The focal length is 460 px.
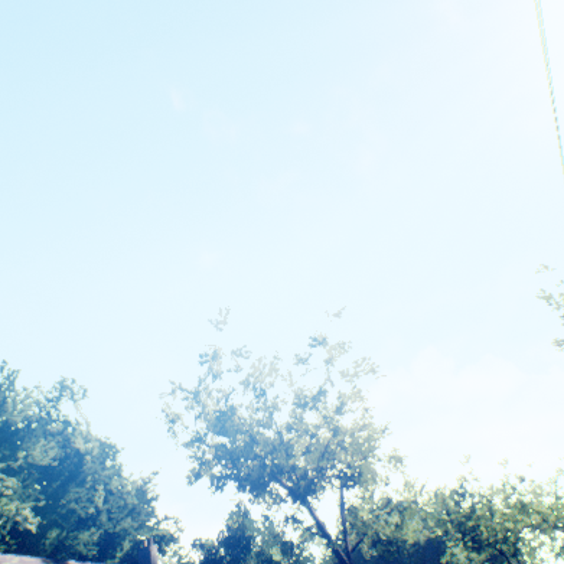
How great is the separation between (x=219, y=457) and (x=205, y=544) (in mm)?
57264

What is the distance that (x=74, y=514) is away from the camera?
4862 cm

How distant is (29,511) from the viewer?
41948 mm

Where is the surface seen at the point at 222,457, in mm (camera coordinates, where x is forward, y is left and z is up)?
(28145, 3835, -11232)

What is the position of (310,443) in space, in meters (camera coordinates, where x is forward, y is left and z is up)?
(28.20, -1.57, -10.17)

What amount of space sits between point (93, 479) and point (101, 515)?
14.6 feet

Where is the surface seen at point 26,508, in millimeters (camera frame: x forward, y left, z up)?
(43250, 25618, -23059)

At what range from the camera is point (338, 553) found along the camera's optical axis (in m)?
27.5

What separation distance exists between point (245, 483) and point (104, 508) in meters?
32.9

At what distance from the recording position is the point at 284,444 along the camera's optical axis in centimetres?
2964

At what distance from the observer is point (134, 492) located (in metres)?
62.4

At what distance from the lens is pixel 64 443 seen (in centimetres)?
5383

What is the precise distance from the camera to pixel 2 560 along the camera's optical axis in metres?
20.2

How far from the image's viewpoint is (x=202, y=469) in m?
33.0

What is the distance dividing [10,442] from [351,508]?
3454 centimetres

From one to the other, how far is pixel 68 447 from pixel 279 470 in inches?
1450

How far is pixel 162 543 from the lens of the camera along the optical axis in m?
56.2
